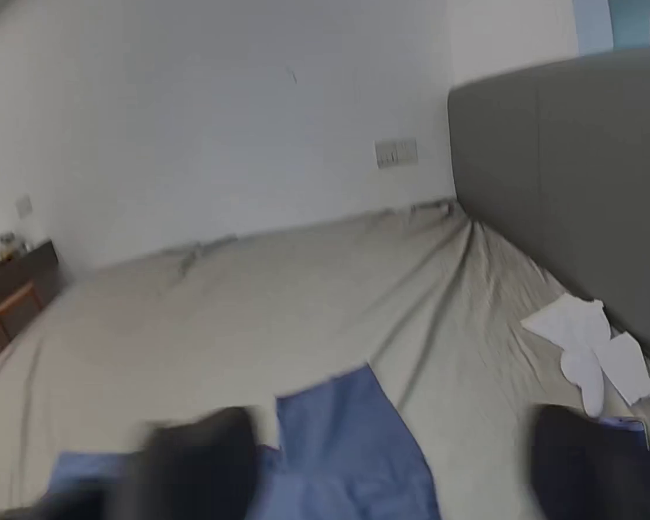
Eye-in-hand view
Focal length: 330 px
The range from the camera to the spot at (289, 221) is 58.9 in.
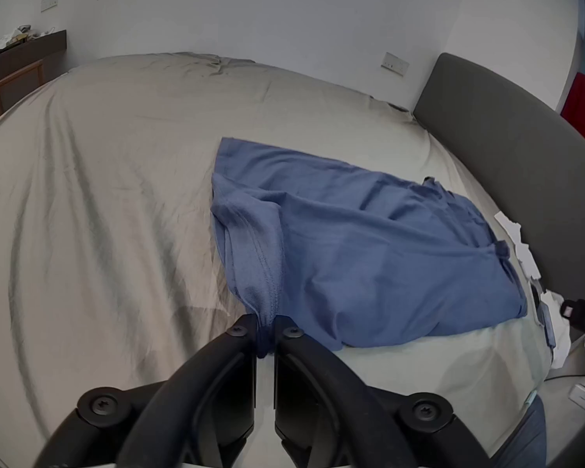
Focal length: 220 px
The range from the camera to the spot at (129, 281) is 6.5 in.
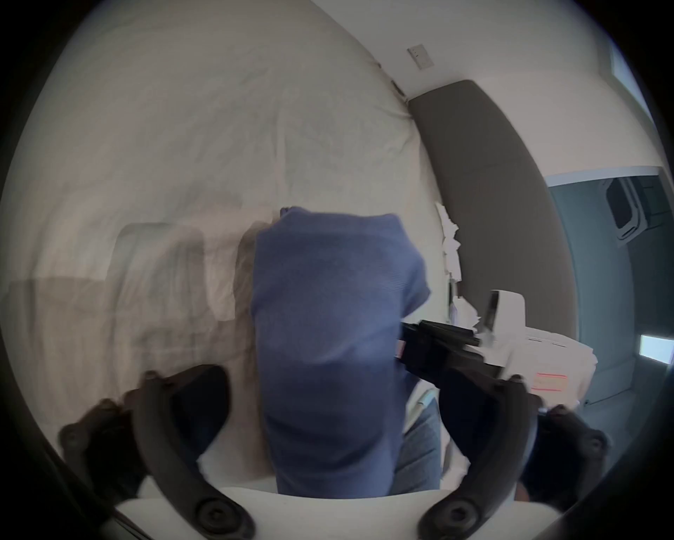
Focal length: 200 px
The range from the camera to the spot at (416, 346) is 6.5 in.
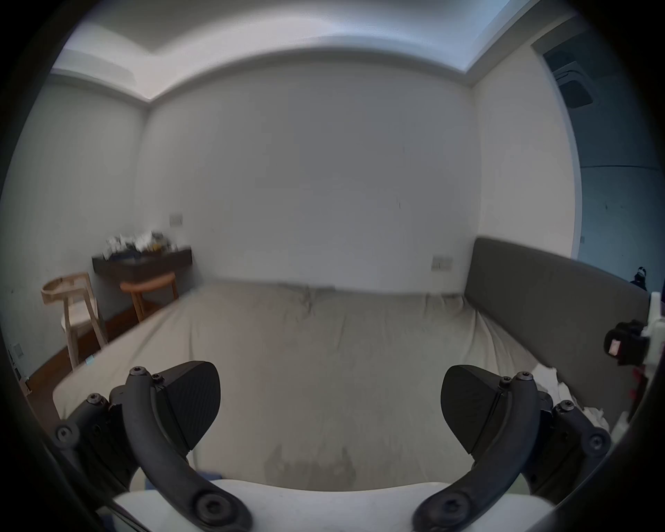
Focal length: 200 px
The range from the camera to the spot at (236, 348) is 26.9 in.
